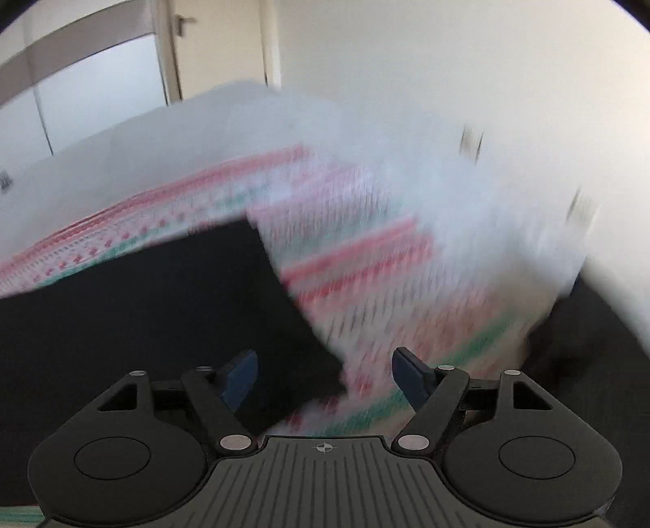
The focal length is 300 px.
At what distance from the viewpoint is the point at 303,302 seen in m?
0.23

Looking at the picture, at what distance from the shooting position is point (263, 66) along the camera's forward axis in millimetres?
1906

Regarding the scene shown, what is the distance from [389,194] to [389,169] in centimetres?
6.3

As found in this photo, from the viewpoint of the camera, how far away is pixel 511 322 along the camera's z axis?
0.21 metres

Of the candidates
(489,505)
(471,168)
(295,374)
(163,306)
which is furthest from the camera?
(471,168)

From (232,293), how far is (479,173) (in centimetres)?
35.1

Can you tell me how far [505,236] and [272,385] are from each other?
0.875ft

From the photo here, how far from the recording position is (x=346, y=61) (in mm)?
1312

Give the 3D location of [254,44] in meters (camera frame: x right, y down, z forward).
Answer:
(-0.579, -1.820, 1.734)

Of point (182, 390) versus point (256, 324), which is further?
point (256, 324)

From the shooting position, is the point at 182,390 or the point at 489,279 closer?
the point at 182,390

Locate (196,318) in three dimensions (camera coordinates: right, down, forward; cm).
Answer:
(-10.1, 2.8, 21.3)

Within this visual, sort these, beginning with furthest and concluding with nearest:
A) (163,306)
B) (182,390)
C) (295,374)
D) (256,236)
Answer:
(256,236) → (163,306) → (295,374) → (182,390)

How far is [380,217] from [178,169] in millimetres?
345

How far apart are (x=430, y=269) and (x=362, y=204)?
0.357 feet

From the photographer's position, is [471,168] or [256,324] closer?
[256,324]

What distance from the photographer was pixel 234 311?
0.22m

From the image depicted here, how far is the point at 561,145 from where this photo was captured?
631 millimetres

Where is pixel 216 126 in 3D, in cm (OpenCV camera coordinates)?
(-25.1, -34.4, 57.5)

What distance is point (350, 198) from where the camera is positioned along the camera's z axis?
1.058 ft

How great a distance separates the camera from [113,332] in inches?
7.90

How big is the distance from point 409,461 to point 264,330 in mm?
170

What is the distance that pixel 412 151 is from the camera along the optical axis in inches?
16.07
